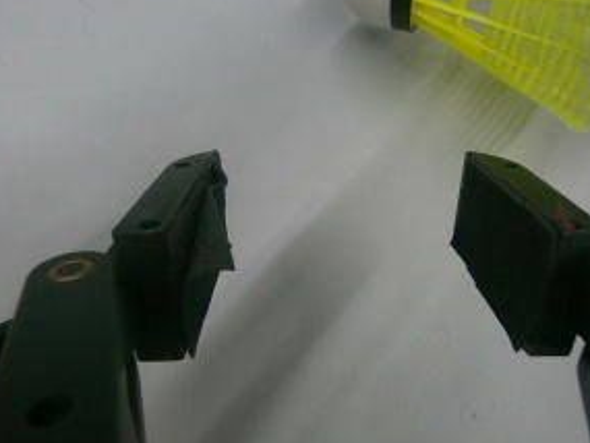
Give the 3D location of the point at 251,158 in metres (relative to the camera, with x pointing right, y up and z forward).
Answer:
(-0.013, 0.020, 0.141)

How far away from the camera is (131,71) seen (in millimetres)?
144

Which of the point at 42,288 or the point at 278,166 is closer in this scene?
the point at 42,288

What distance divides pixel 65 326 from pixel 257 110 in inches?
3.85

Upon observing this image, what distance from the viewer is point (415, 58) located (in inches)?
6.18

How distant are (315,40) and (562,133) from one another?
95 mm

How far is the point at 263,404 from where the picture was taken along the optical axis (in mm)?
125

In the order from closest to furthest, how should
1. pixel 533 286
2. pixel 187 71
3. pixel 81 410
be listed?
1. pixel 81 410
2. pixel 533 286
3. pixel 187 71

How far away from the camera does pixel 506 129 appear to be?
0.508 ft

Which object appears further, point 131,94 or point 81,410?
point 131,94

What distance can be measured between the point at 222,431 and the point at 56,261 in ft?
0.230

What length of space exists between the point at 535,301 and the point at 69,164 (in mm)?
126

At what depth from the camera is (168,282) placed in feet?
0.254

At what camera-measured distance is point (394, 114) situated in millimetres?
151

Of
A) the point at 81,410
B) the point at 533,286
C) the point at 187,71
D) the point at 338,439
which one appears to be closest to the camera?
the point at 81,410

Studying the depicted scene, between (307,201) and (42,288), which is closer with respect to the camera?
(42,288)

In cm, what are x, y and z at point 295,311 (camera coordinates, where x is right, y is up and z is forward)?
(0.0, -2.6, 13.2)

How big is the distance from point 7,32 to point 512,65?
15.2 cm

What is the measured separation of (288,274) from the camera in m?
0.134

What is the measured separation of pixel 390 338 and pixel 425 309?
0.57 inches

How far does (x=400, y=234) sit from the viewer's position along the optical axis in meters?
0.141

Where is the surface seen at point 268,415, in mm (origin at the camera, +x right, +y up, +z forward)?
(-7, -53, 125)

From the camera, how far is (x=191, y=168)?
0.098m
